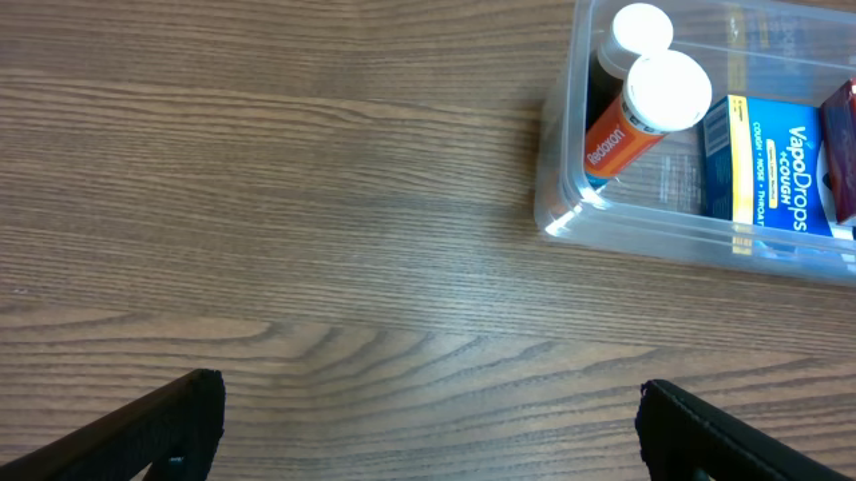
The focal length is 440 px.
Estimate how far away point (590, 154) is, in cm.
21.9
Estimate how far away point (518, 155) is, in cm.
31.1
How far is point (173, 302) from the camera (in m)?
0.276
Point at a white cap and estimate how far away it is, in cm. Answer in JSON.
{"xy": [666, 94], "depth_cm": 17.1}
